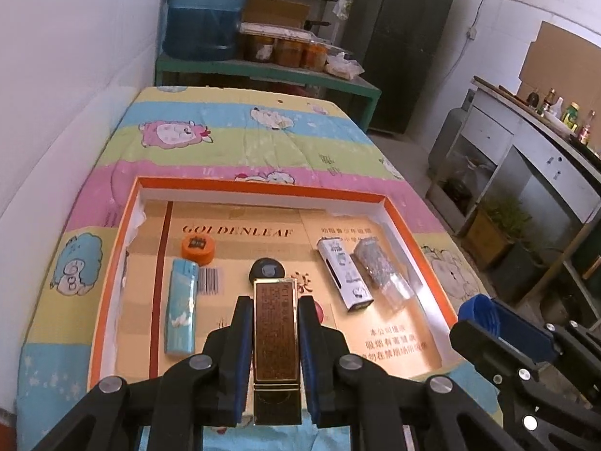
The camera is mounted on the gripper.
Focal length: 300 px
Would the orange cap located at (198, 247) turn out narrow enough for fingers spreading to 0.012 m? -> No
If we moved the orange cap located at (198, 247) instead of the camera, which way sideways would it need to go to be horizontally centred in the photo? -> Right
